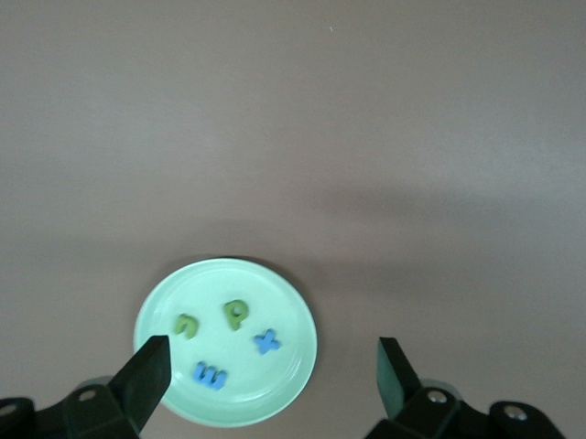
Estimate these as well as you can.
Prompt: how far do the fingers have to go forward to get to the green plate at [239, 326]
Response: 9.3 in.

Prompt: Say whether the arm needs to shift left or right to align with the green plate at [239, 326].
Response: Left.

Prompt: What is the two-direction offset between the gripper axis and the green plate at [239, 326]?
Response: Left by 2.2 in and down by 3.1 in.

